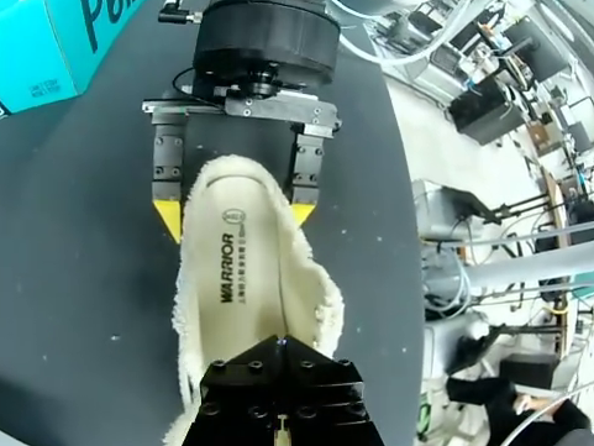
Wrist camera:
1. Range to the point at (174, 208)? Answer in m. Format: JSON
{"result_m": 0.161}
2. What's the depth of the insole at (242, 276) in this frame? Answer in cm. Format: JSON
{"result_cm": 18.1}
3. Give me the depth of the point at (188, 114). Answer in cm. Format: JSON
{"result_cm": 14.9}
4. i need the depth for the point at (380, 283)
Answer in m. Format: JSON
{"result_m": 0.262}
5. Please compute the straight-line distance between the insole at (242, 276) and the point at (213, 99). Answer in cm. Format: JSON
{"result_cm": 12.4}
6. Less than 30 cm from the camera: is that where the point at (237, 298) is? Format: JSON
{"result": true}
